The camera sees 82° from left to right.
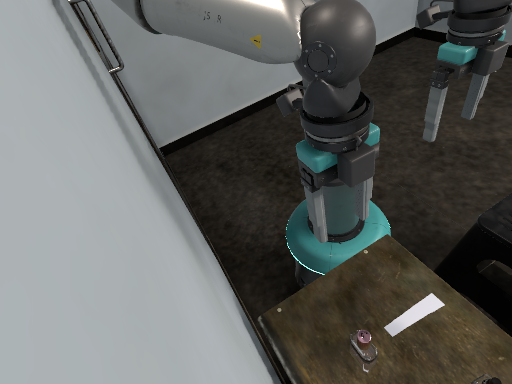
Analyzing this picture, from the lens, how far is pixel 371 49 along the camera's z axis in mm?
233

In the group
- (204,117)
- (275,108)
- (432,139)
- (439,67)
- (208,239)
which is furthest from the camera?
(275,108)

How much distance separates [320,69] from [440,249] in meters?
1.345

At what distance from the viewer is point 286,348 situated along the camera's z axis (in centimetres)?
59.3

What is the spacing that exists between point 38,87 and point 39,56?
4.0 cm

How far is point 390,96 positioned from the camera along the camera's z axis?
2200mm

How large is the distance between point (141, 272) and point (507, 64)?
293.6 centimetres

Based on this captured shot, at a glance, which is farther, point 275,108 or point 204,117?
point 275,108

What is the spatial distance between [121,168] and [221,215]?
1549mm

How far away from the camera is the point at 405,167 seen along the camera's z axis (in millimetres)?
1673

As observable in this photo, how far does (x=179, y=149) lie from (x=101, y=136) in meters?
2.226

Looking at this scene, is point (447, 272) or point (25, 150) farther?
point (447, 272)

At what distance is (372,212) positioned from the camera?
1025mm

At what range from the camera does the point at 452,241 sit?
4.288 ft

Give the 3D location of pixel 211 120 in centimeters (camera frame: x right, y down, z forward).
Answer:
(-34.9, -56.1, 232.6)

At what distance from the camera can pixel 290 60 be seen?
24.5 cm

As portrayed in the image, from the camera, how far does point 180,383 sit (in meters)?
0.090

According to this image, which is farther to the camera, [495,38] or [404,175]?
[404,175]

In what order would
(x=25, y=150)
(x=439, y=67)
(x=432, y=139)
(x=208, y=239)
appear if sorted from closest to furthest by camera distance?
(x=25, y=150)
(x=439, y=67)
(x=432, y=139)
(x=208, y=239)

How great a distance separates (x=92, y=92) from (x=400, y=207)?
1.524 m

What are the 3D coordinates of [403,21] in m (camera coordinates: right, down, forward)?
(1.329, -1.536, 2.669)

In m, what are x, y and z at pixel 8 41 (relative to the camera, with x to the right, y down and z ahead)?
(-0.086, -0.053, 0.103)

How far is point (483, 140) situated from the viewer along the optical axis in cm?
168.7
